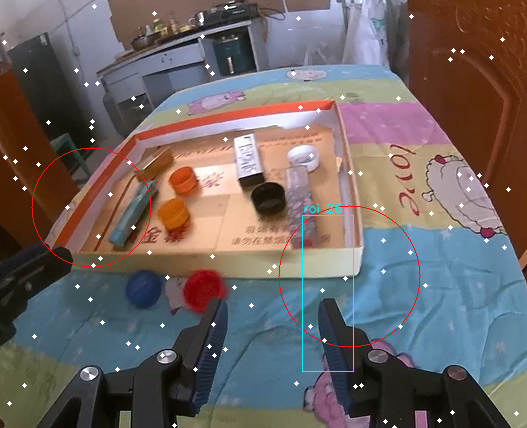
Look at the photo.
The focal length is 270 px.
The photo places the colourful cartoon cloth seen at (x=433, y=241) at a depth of 18 cm.
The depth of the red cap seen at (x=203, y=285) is 18 cm.
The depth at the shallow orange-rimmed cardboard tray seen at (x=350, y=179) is 20 cm.
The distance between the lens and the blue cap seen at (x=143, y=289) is 19 cm.
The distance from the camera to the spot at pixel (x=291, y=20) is 160 cm.
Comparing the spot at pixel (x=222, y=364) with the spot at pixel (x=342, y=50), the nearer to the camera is the spot at pixel (x=222, y=364).
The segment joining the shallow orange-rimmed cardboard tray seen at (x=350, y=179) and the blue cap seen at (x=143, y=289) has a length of 18 cm.
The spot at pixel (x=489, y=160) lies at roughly 46 cm from the camera.
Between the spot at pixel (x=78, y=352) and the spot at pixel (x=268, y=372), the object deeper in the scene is the spot at pixel (x=78, y=352).
